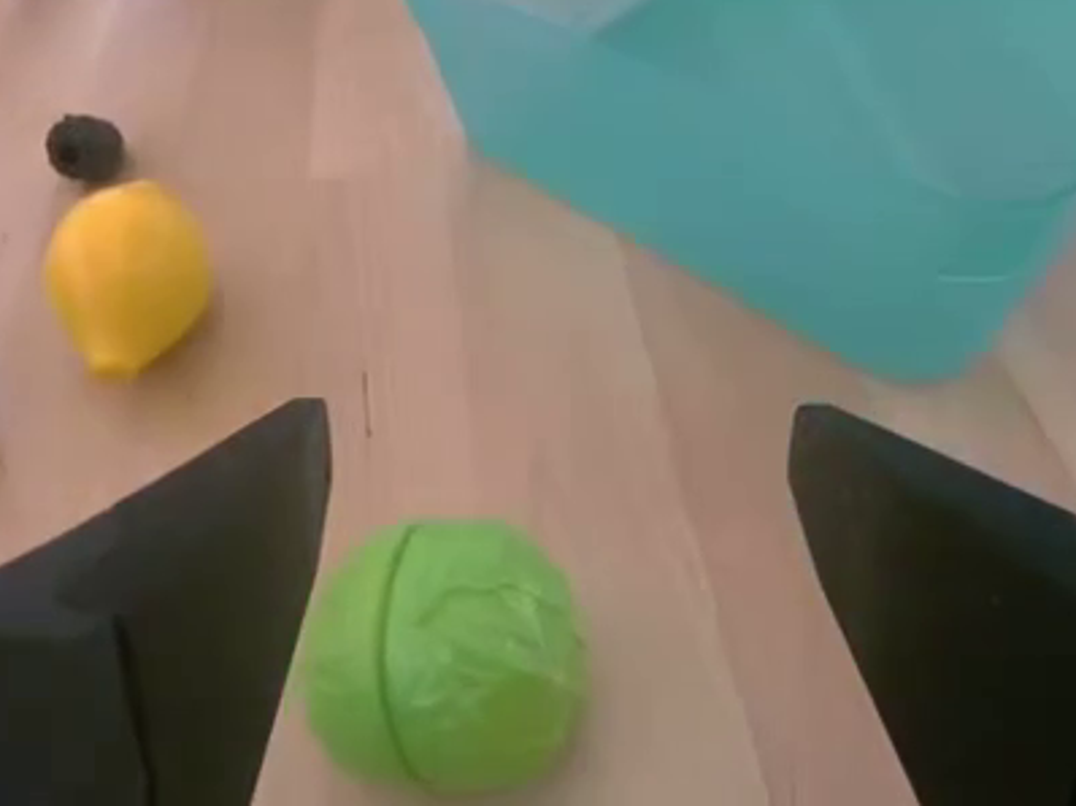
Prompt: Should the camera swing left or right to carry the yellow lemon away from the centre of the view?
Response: right

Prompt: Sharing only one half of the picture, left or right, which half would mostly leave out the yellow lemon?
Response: right

